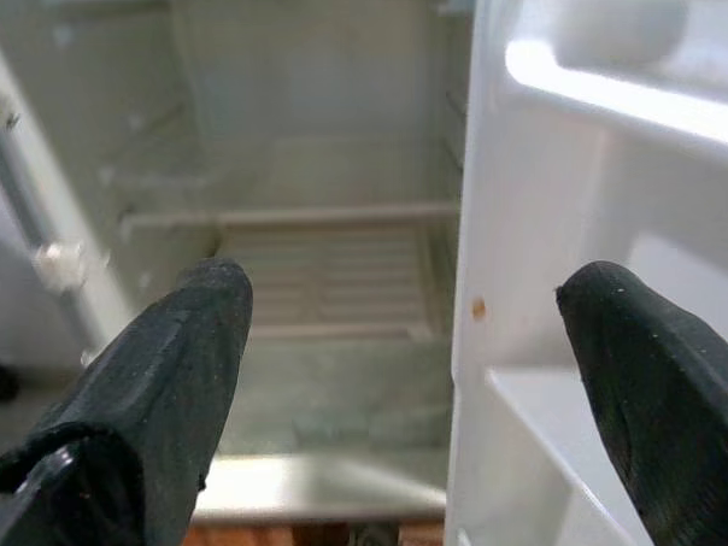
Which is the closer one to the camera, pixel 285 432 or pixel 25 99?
pixel 25 99

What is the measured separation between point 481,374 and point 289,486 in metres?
0.44

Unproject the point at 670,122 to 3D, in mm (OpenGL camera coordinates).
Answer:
(120, 59, -188)

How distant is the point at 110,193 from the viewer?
0.48 metres

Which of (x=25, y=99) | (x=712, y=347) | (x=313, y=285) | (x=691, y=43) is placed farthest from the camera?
(x=313, y=285)

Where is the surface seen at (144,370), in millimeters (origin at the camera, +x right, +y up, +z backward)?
(-28, -12, -62)

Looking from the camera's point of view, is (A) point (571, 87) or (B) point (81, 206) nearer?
(A) point (571, 87)

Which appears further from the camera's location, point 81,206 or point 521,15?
point 81,206

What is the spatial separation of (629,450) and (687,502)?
0.01 metres

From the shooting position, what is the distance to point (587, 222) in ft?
0.95

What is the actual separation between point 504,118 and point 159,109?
1.544 ft

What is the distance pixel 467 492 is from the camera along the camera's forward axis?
427 mm

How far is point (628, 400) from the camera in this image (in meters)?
0.08

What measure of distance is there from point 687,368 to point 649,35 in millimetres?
196

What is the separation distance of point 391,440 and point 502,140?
0.54 m

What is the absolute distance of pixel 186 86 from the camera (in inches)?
25.72

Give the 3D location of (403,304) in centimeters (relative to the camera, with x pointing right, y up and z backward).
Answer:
(4.9, -3.9, -61.8)

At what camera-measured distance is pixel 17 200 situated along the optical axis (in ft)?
1.37

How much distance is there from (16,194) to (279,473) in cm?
48.0

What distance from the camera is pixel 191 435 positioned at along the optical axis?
0.07m

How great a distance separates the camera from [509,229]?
29.1 cm

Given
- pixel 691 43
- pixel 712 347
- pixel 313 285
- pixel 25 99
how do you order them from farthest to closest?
pixel 313 285, pixel 25 99, pixel 691 43, pixel 712 347

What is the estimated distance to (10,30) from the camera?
0.36 meters
